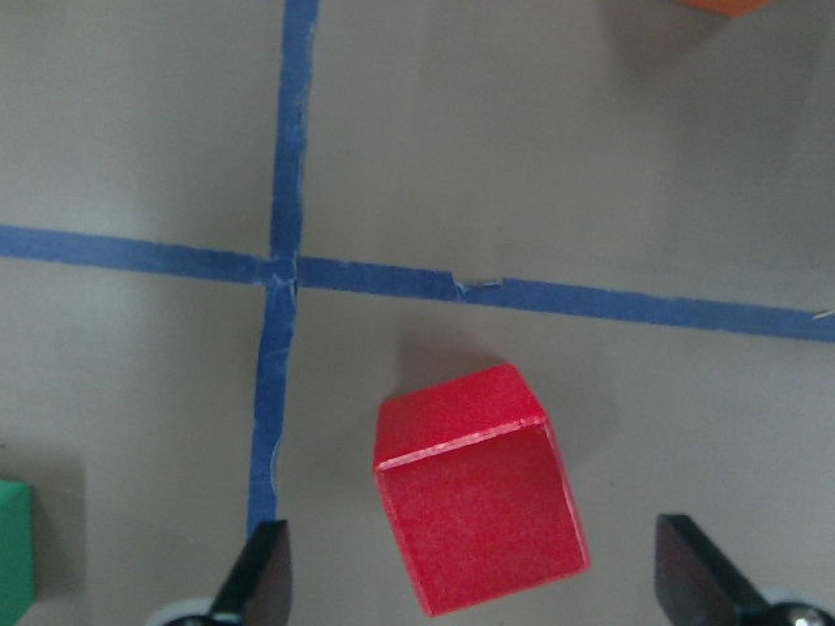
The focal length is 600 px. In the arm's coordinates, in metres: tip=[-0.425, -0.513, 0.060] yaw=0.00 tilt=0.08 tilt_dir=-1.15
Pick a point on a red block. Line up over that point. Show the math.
Red block: at (471, 476)
Spot straight below the gripper: (467, 529)
Gap right in the image ≈ 0.001 m
Gap up in the image ≈ 0.015 m
Image right, in the arm's axes = (cos(yaw), sin(yaw)) = (cos(0.00), sin(0.00)) = (1.000, 0.000)
Image up, in the arm's axes = (-sin(yaw), cos(yaw)) = (0.000, 1.000)
Move = gap right × image right + gap up × image up = 0.001 × (1.000, 0.000) + 0.015 × (0.000, 1.000) = (0.001, 0.015) m
Goal = tip + move = (-0.425, -0.513) + (0.001, 0.015) = (-0.424, -0.498) m
Distance to move = √(0.001² + 0.015²) = 0.015 m
Lined up already (within 0.02 m)? 0.015 < 0.02, so yes
